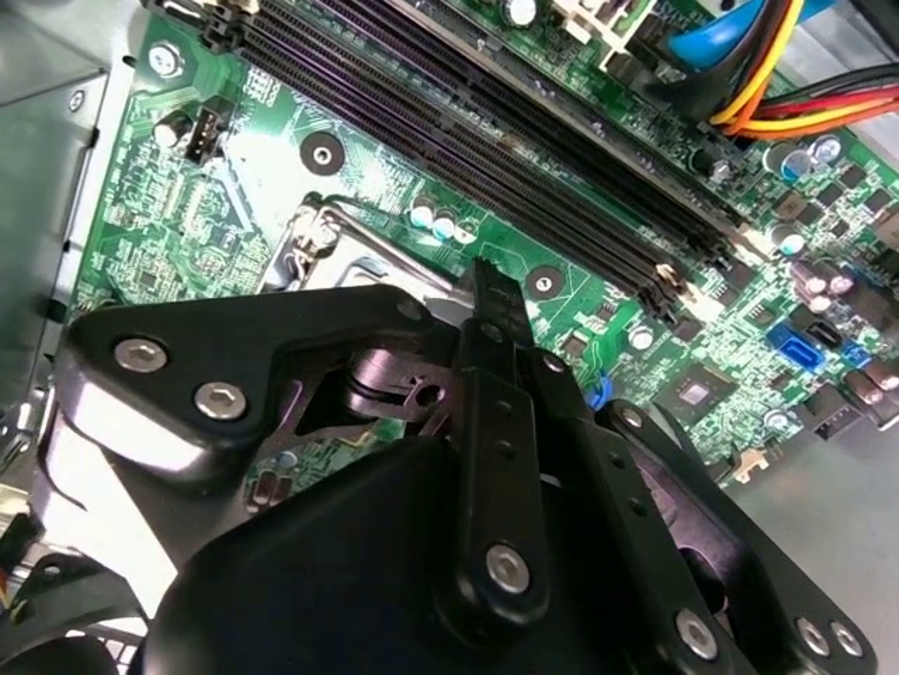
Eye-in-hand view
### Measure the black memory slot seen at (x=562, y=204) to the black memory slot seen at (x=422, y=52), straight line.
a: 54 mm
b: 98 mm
a

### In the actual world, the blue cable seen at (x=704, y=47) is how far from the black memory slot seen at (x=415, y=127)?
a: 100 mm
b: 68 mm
b

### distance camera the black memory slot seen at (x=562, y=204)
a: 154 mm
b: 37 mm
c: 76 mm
a

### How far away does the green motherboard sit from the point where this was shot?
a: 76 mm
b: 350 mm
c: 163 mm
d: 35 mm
c

